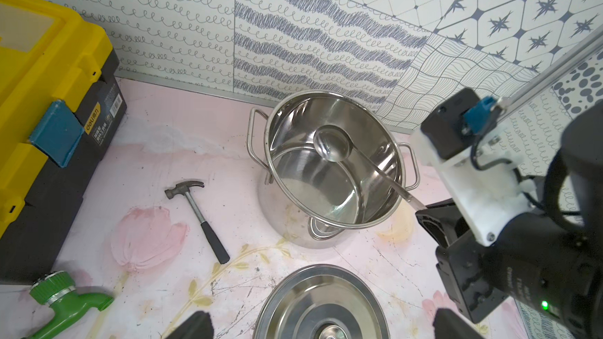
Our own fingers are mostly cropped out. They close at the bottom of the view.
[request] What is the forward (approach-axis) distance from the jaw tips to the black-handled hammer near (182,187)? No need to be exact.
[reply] Something like 13 inches.
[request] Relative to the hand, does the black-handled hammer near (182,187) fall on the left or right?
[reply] Left, judging by the image.
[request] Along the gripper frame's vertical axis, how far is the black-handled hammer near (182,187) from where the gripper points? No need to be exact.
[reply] Shift 4 inches down.
